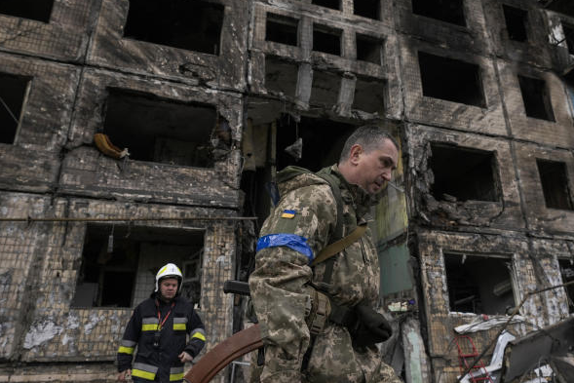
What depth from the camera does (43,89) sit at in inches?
311

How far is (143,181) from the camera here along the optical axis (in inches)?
312

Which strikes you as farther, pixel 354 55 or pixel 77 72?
pixel 354 55

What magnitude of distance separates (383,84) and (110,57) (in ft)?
23.3

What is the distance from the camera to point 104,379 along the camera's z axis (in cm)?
624

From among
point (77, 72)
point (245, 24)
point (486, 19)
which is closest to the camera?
point (77, 72)

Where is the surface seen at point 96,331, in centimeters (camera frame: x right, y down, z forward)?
(-331, 245, 655)

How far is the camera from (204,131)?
10.5m

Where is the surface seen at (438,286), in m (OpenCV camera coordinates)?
(3.51, 2.22, 9.01)

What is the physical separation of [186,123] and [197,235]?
10.5 feet

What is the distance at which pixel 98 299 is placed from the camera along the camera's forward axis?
30.3 ft

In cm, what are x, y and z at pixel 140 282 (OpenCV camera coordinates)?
(-355, 222, 923)

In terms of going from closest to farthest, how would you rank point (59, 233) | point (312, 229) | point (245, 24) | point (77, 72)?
point (312, 229)
point (59, 233)
point (77, 72)
point (245, 24)

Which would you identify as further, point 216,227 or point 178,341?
point 216,227

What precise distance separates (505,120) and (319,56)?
5.83 metres

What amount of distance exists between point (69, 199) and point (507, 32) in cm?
1417

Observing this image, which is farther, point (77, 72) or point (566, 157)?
point (566, 157)

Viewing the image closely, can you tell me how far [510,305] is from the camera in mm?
10065

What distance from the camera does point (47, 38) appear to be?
833 centimetres

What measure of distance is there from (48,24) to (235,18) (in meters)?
4.30

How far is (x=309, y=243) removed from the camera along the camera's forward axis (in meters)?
1.79

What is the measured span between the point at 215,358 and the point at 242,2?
10266 millimetres

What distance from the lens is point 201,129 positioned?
34.1 feet
